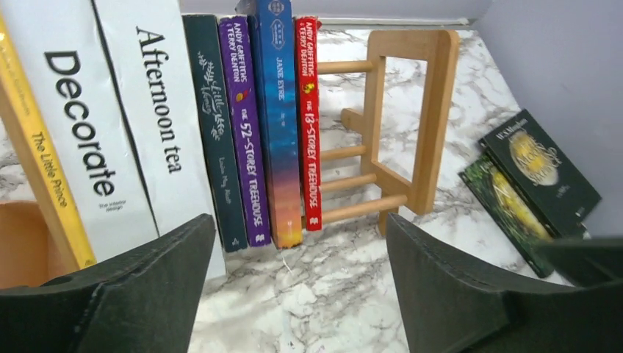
From the camera's view, which way should the gripper move to get away from the purple book at pixel x=232, y=25: right or left? Return JSON.
Answer: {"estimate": "right"}
If you cropped rows off the top of the photo one at a time, which of the purple book at pixel x=232, y=25 or the blue book at pixel x=278, y=90 would disappear first? Return JSON.
Answer: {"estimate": "the purple book"}
